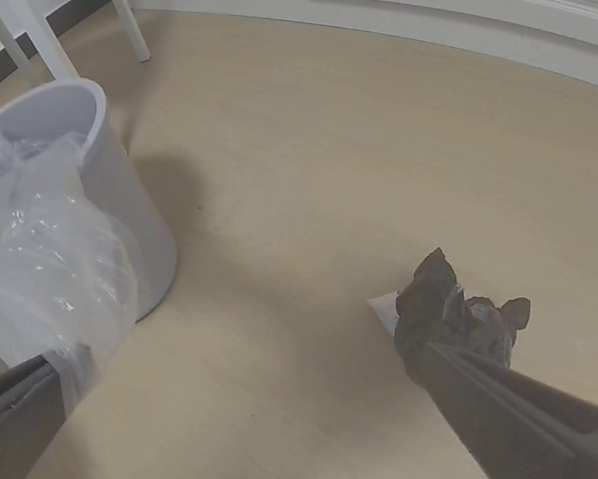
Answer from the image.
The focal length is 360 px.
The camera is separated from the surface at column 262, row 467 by 13 inches.
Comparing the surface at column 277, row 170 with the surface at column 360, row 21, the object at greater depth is the surface at column 360, row 21.
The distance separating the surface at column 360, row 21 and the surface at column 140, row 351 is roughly 29 inches.
